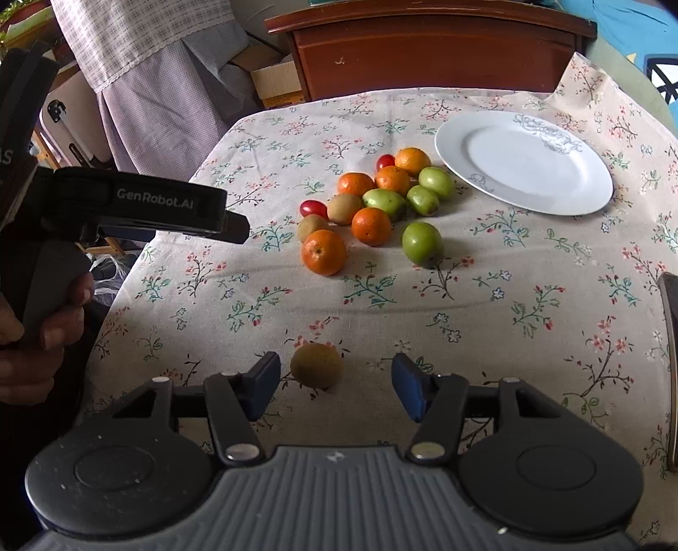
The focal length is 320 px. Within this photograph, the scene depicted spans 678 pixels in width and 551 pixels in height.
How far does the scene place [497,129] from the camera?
1.017ft

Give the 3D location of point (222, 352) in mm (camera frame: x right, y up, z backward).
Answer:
(-80, -47, -209)

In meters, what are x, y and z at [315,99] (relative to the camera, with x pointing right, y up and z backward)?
(-0.035, 0.302, -0.447)

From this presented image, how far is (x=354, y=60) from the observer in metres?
0.379

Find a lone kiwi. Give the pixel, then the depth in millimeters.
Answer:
(316, 365), 146 millimeters

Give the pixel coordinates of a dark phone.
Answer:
(671, 365)

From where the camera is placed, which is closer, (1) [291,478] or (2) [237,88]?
(1) [291,478]

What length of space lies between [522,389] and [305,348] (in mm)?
102

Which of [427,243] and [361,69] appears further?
[361,69]

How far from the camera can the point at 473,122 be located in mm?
316

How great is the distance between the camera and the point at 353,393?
0.573 ft

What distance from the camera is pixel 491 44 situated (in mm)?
306

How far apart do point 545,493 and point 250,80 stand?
719 mm

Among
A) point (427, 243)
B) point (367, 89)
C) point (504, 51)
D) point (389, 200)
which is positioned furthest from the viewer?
point (367, 89)

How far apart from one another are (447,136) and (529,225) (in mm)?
143

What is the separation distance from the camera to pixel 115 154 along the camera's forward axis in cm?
55.9

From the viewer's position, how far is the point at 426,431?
0.212ft

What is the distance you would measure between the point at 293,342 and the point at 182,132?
1.906ft

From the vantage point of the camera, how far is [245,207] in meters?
0.312
